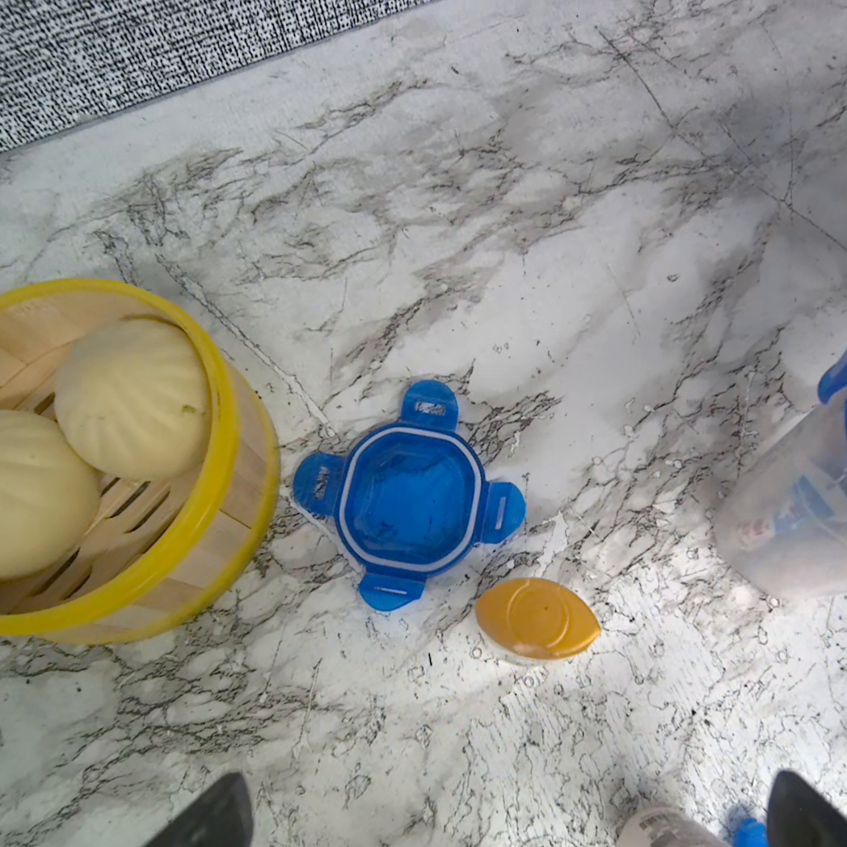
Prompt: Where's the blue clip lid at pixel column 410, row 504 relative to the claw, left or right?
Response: Left

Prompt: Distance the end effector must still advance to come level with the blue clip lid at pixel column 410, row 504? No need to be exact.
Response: 20 cm

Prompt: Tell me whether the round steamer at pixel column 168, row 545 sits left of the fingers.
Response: Yes

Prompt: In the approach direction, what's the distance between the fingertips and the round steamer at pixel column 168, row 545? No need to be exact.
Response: 13 cm

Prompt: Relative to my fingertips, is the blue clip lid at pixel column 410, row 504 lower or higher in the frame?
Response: Higher

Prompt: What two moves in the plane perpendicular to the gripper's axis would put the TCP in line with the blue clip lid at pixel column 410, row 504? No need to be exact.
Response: 5 cm to the left / 5 cm down

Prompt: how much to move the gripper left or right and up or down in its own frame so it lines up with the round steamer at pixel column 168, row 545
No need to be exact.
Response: 14 cm to the left / 4 cm down

